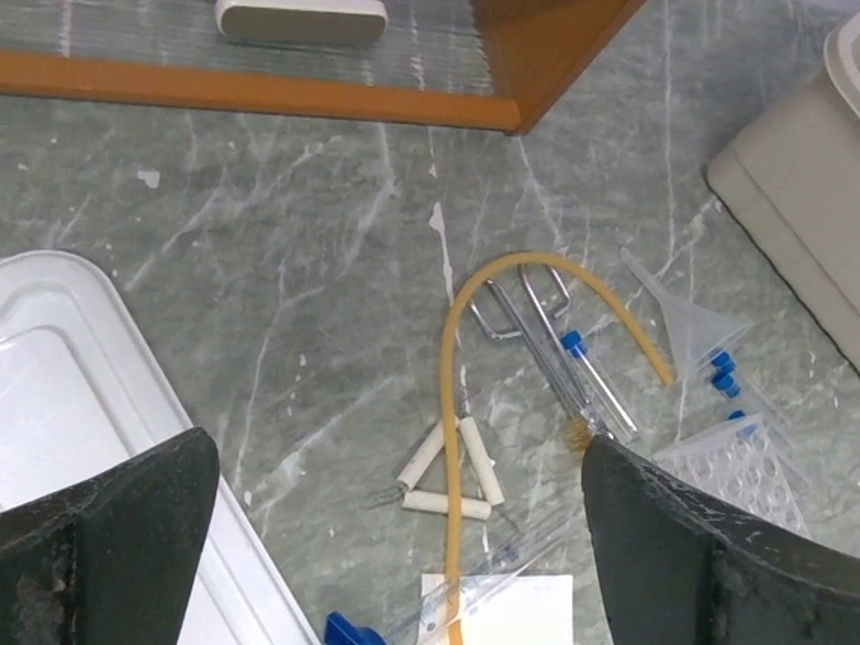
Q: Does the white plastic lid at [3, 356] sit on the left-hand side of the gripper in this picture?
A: Yes
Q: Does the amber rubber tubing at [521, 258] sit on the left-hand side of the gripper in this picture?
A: No
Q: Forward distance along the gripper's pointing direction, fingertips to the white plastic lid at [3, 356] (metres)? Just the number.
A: 0.117
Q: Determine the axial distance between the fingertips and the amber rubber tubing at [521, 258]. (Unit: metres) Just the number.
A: 0.251
